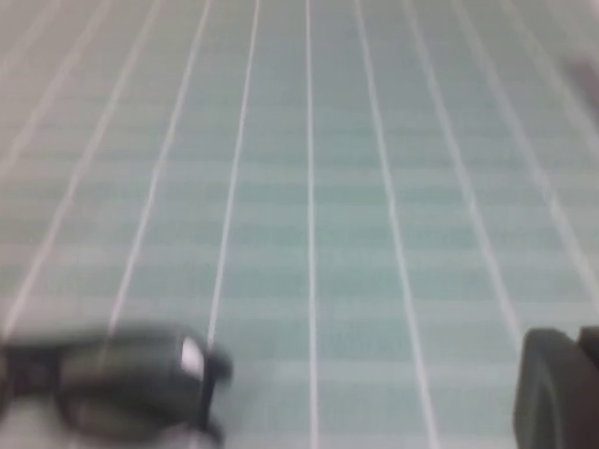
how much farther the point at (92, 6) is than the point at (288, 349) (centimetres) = 34.2
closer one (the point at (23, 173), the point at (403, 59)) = point at (23, 173)
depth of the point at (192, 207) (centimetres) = 41.0
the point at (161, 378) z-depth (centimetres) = 30.4
